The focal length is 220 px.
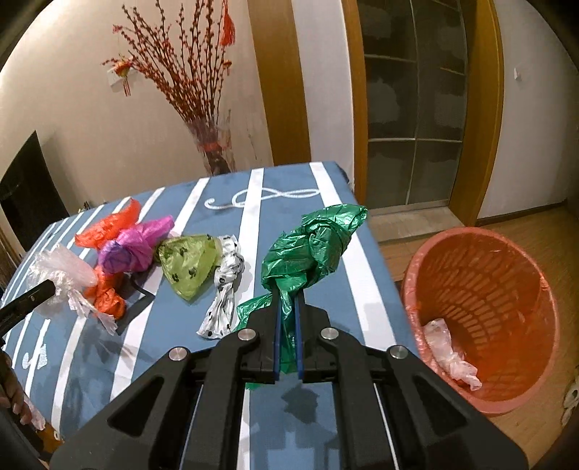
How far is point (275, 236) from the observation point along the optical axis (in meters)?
0.31

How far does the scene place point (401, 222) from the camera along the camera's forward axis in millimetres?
1437

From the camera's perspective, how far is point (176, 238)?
0.949ft

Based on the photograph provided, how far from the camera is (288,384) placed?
0.16 metres

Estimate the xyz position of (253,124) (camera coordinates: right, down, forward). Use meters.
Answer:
(-0.146, -0.451, 0.831)

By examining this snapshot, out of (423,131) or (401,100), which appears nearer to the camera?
(401,100)

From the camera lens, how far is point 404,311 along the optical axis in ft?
0.63

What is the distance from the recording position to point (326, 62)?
26.39 inches

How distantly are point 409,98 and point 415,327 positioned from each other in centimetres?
134.9

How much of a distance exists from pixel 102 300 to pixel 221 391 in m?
0.27

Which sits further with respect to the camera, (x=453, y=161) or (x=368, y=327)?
(x=453, y=161)

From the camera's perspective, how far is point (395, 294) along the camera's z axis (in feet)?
0.69

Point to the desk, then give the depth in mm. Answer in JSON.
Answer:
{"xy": [322, 188], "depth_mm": 394}

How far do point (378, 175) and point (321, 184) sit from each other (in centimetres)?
110.1

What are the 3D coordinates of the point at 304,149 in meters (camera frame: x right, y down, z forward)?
(0.065, -0.360, 0.898)

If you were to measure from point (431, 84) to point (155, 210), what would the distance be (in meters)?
1.53

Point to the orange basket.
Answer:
[481, 315]

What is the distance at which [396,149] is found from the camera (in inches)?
47.89

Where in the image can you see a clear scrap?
[451,356]

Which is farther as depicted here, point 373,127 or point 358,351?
point 373,127
